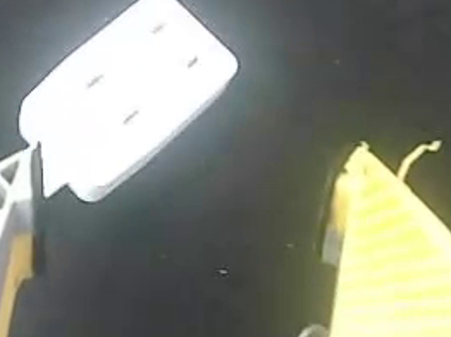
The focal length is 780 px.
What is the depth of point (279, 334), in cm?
18.5
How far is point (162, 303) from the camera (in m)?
0.184
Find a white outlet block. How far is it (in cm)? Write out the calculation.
Position in the image: (128, 90)
Opposite edges: (74, 52), (160, 148)
Apparent span = √((160 − 74)² + (148 − 52)²) = 129 px
Physical span ≈ 3.1 cm
Depth = focal length × physical span / apparent span = 780 × 3.1 / 129 = 18.7 cm
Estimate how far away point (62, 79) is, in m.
0.183
